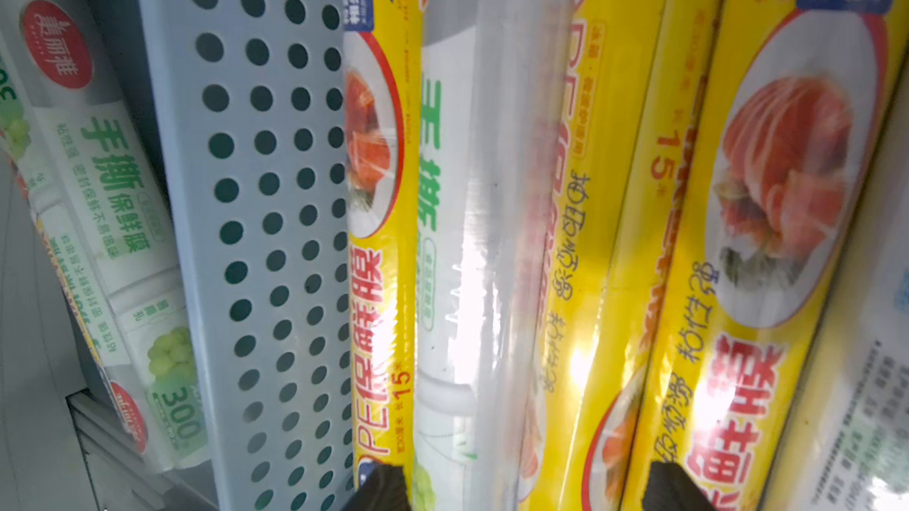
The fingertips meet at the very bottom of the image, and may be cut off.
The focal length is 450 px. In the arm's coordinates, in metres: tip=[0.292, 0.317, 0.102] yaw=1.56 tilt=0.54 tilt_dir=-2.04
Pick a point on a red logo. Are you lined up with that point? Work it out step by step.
Red logo: at (51, 35)
Where the gripper would land: (605, 386)
Error right in the image ~ -0.329 m
Error up in the image ~ 0.119 m
Image right, in the arm's axes = (cos(yaw), sin(yaw)) = (cos(1.56), sin(1.56)) = (0.011, 1.000)
Image up, in the arm's axes = (-sin(yaw), cos(yaw)) = (-1.000, 0.011)
Move = error right * image right + error up * image up = -0.329 * (0.011, 1.000) + 0.119 * (-1.000, 0.011) = (-0.123, -0.328) m
New position = tip + move = (0.292, 0.317) + (-0.123, -0.328) = (0.169, -0.011) m
Distance to move = sqrt((-0.123)**2 + (-0.328)**2) = 0.350 m
Lined up (within 0.02 m)? 0.350 >= 0.02, so no
